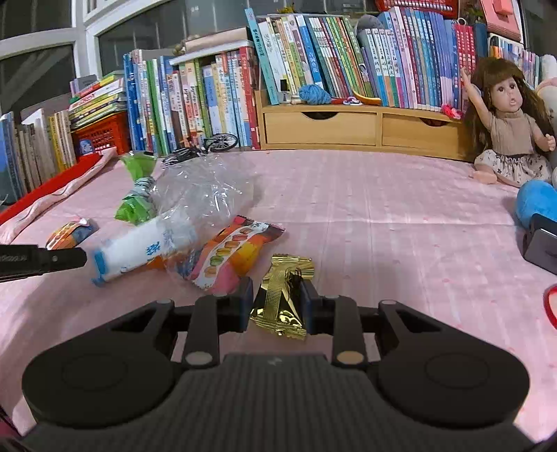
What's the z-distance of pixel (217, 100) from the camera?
Approximately 55.9 centimetres.
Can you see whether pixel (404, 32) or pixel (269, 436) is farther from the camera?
I'd go with pixel (404, 32).
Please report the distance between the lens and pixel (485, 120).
32.3 centimetres.
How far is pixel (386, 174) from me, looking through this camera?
Pixel (386, 174) sits about 36.3 centimetres away.
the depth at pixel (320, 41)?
It's about 46.1 centimetres away.
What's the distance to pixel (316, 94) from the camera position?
Maybe 48.5 centimetres.
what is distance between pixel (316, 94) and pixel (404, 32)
The distance is about 24.3 centimetres.
